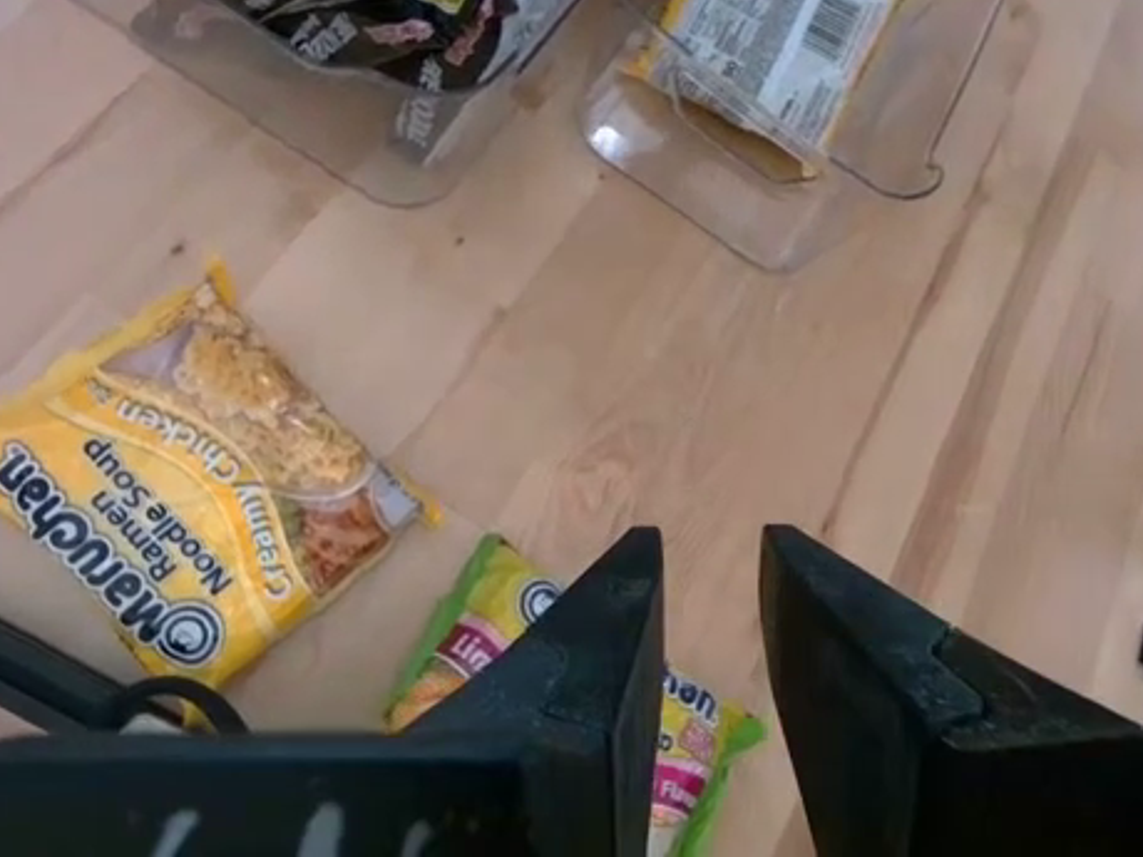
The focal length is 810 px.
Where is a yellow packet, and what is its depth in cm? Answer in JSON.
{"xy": [185, 495], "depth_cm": 28.5}
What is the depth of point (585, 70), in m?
0.424
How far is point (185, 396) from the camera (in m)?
0.290
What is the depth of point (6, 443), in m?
0.273
